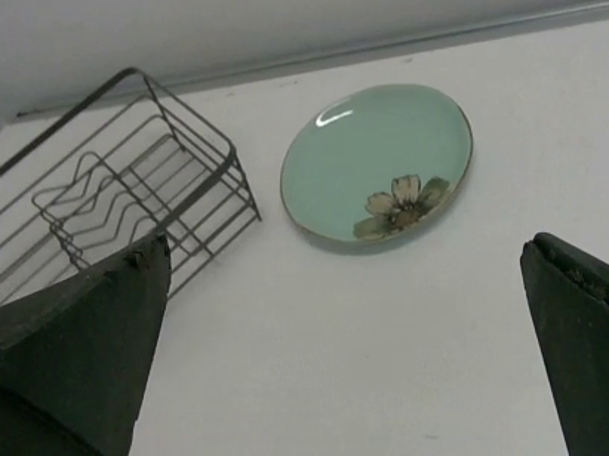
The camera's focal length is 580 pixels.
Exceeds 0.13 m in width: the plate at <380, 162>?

Yep

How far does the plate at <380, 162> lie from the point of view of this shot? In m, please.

0.583 m

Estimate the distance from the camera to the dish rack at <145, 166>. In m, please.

0.708 m

